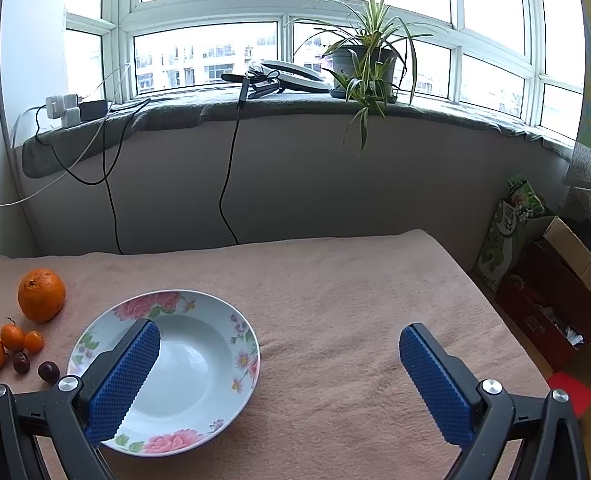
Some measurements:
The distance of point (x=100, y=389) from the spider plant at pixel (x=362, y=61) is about 51 cm.
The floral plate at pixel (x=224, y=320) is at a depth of 26 cm.
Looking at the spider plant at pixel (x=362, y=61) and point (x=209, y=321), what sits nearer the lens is point (x=209, y=321).
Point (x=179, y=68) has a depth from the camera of 104 cm.
